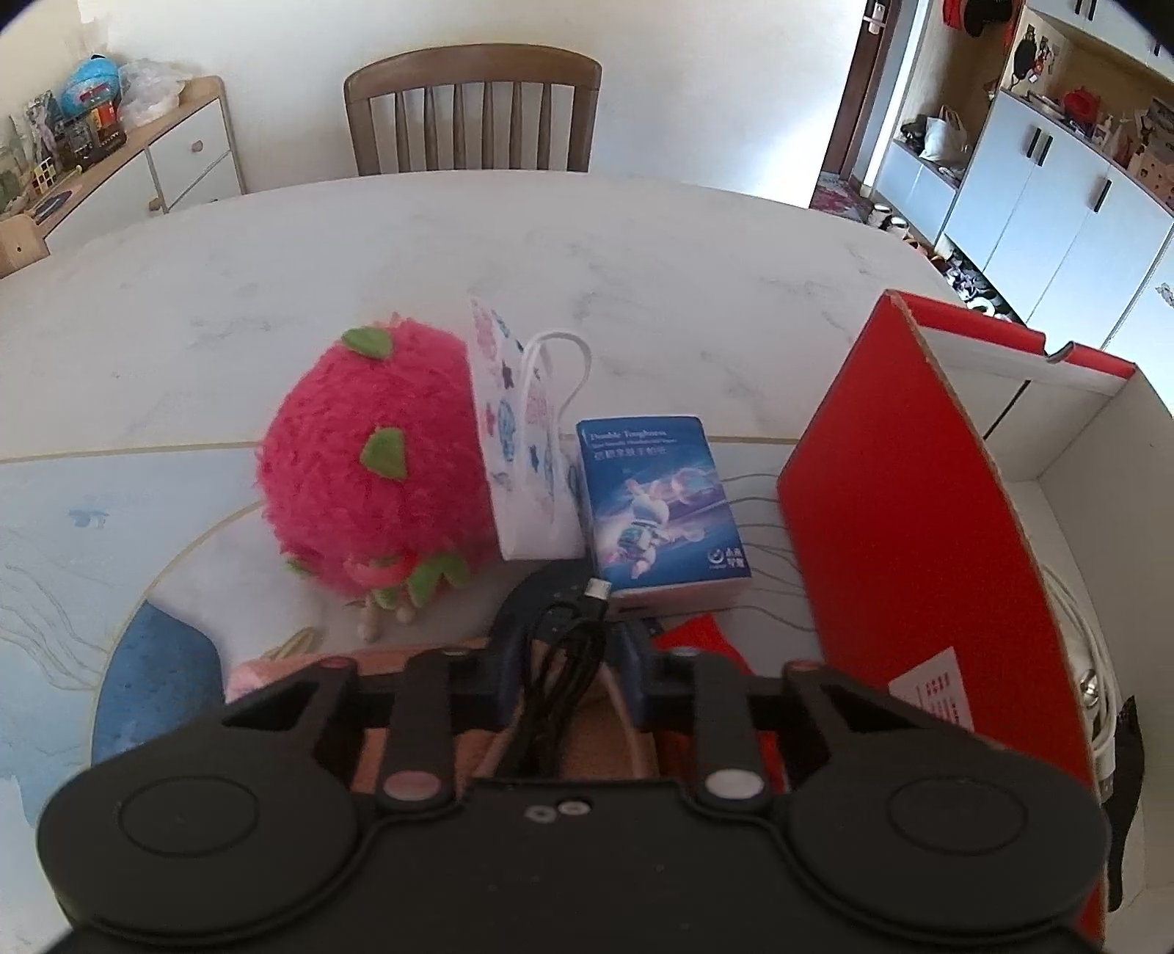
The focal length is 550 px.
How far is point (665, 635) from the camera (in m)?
0.173
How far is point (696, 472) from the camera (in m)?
0.197
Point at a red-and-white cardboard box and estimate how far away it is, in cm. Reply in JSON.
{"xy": [918, 529], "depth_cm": 12.9}
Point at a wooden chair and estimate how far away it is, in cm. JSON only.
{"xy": [473, 66], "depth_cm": 70.3}
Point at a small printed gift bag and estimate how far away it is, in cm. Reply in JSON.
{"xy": [525, 456], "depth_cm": 15.3}
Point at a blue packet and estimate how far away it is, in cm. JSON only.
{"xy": [661, 507], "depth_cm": 18.7}
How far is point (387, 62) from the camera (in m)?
0.655
